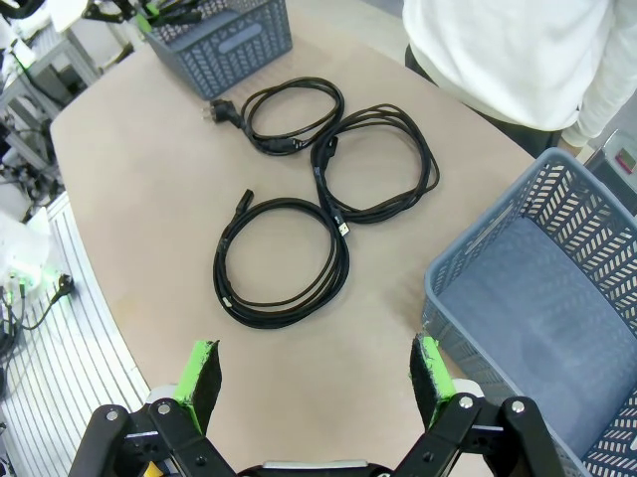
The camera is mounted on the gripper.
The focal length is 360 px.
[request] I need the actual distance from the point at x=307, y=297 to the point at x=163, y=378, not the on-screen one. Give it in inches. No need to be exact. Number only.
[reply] 8
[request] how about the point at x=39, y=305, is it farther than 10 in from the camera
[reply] yes
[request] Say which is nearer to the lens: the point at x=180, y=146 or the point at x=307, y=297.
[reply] point at x=307, y=297
